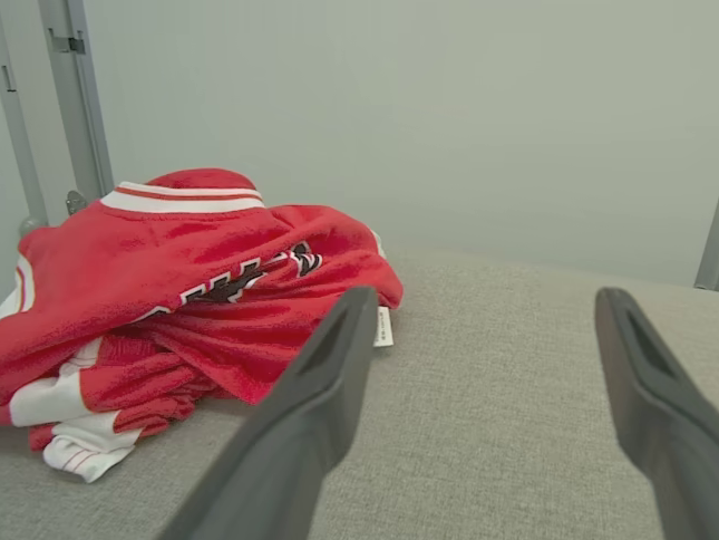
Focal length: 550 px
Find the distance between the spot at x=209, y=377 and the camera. It's roughly 317 millimeters from the lens.
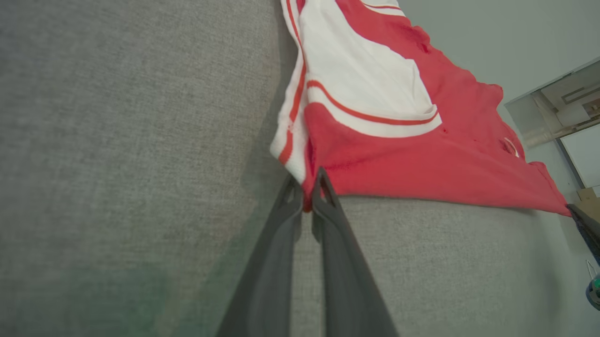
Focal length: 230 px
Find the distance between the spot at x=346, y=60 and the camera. It's roughly 171 millimeters from the lens.
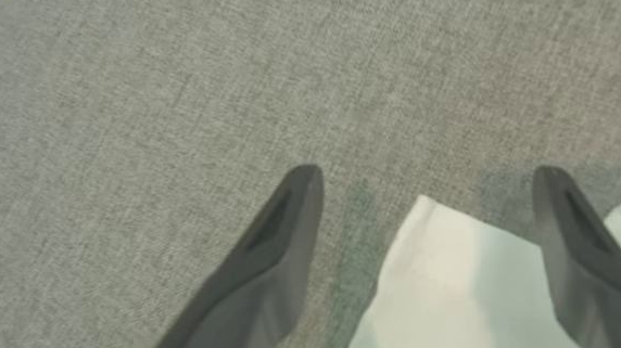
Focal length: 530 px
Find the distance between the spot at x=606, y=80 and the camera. It's roughly 117 millimeters from the lens.
